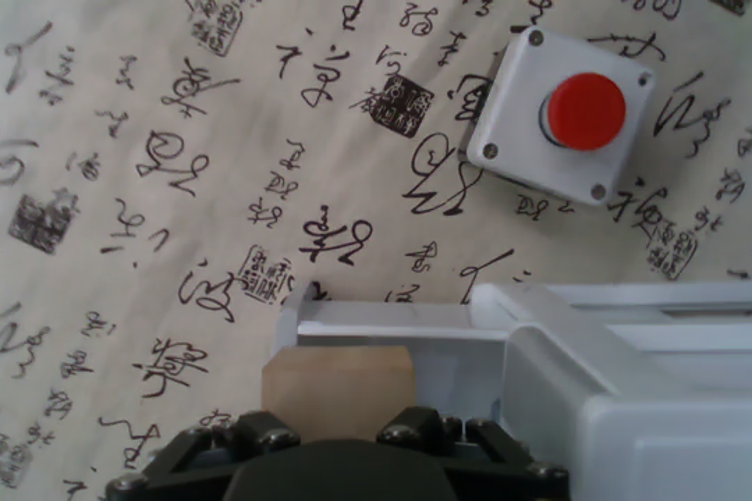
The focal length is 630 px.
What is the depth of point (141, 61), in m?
0.35
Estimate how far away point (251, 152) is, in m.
0.36
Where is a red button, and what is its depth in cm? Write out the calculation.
Location: (586, 106)
Opposite edges: (547, 111), (625, 111)
Apparent size = 625 - 547 = 78 px
Physical size: about 3.2 cm
Distance from the camera = focal length * physical size / apparent size = 630 * 3.2 / 78 = 25.8 cm
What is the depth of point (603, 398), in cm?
19.3
